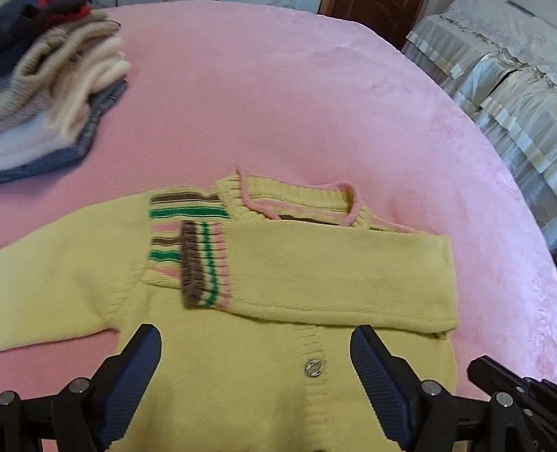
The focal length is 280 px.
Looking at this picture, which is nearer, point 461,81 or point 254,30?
point 254,30

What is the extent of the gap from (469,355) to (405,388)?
24.9 centimetres

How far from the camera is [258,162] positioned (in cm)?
31.9

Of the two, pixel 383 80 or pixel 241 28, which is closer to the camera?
pixel 383 80

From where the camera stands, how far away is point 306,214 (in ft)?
0.916

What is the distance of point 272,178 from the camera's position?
0.308 metres

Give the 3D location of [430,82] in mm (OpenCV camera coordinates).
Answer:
(493, -469, 733)

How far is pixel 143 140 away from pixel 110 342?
245mm

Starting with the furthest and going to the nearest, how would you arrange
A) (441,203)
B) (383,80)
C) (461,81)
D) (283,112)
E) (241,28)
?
(461,81) → (241,28) → (383,80) → (283,112) → (441,203)

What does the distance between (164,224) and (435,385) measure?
21.9 cm

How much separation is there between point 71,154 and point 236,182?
0.201 meters

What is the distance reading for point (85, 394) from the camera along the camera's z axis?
0.186 ft

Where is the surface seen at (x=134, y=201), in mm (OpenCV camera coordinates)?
(-130, -25, 234)

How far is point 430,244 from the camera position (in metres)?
0.289

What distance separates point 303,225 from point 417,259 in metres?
0.132

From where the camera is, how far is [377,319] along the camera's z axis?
223 mm

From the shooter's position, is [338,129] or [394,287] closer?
[394,287]

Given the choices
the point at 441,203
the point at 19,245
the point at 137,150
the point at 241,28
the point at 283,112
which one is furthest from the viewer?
the point at 241,28

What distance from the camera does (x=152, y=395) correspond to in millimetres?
149

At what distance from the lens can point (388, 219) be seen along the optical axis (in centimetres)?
31.2

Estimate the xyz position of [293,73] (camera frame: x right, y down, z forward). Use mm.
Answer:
(35, -303, 504)

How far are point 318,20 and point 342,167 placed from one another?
40.91 inches

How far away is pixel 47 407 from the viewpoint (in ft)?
0.162
